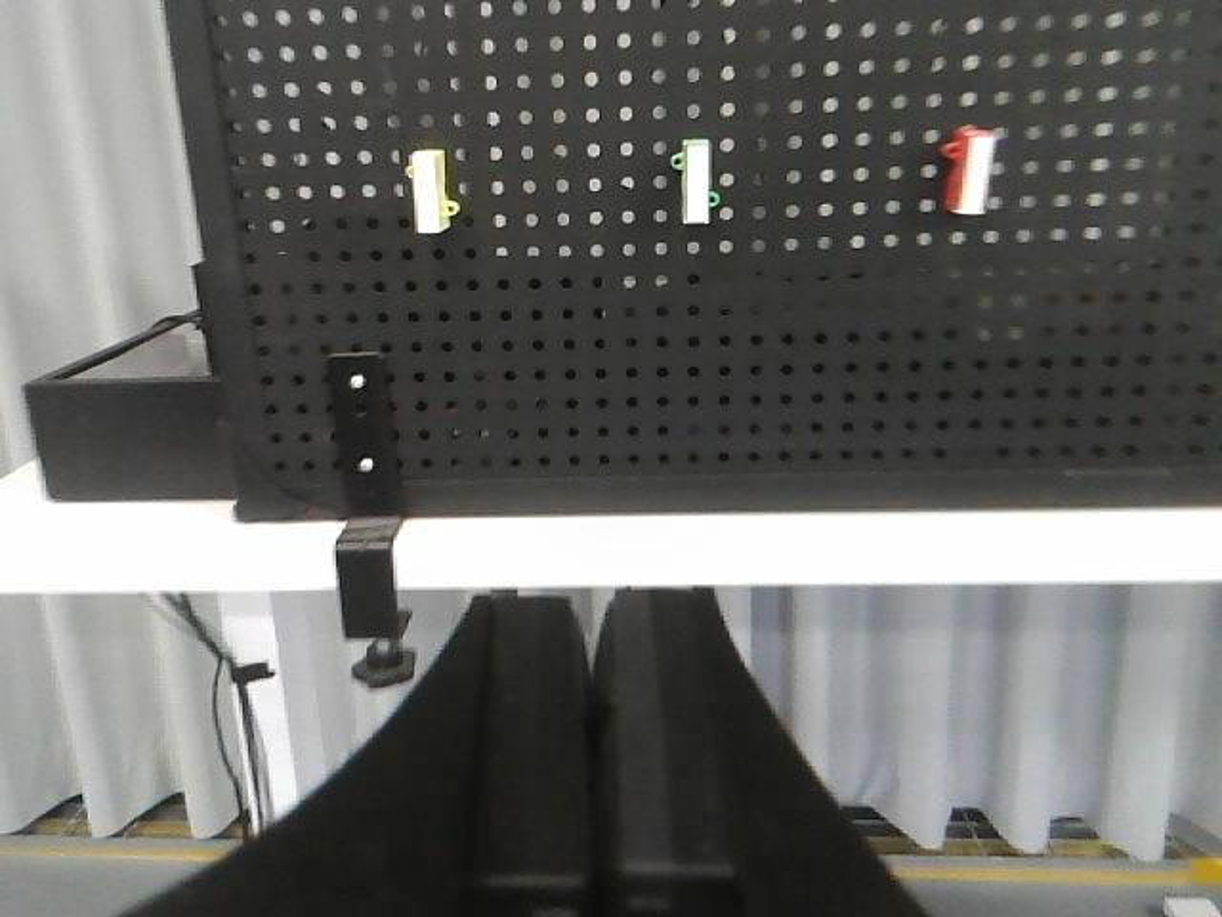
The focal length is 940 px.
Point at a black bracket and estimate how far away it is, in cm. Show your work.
Pixel: (358, 377)
Endpoints: (356, 355), (381, 684)
Size in pixels = sqrt((381 - 356)**2 + (684 - 355)**2) = 330 px
Actual size ~ 17.7 cm
Depth = focal length * actual size / size in pixels = 940 * 17.7 / 330 = 50.4 cm
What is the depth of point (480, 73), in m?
0.45
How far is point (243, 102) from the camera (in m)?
0.46
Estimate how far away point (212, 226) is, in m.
0.47
